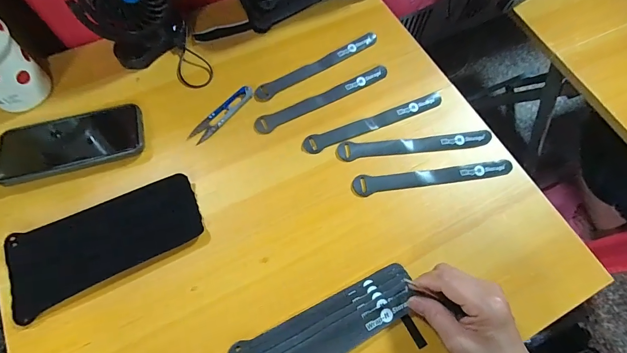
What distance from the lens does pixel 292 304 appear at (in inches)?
13.65

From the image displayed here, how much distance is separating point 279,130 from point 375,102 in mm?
135

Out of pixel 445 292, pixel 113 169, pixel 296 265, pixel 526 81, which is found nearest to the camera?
pixel 445 292

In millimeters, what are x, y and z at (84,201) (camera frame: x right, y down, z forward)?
(-266, 29, 381)

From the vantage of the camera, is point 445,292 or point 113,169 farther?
point 113,169

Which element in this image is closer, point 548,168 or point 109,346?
point 109,346

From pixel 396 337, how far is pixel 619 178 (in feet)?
1.888

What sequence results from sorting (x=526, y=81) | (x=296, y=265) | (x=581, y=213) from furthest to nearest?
(x=526, y=81)
(x=581, y=213)
(x=296, y=265)

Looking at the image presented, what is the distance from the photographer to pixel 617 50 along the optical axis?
1.903ft

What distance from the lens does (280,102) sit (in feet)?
1.442

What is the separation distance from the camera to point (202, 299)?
34.4cm

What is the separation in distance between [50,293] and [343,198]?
1.100ft

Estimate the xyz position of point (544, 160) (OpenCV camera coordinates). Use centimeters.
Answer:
(65.1, -4.4, 92.2)

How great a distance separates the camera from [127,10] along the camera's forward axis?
0.403m

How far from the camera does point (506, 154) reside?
0.416 m

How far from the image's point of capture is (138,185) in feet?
1.276

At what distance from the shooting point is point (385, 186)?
1.302 feet

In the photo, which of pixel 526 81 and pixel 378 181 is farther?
pixel 526 81

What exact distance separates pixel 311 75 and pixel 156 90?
212 millimetres

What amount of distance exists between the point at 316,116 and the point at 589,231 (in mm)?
898

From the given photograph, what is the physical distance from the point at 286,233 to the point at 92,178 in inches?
9.45

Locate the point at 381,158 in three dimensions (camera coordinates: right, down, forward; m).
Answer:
(0.084, -0.023, 0.406)

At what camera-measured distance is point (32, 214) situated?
0.369 meters
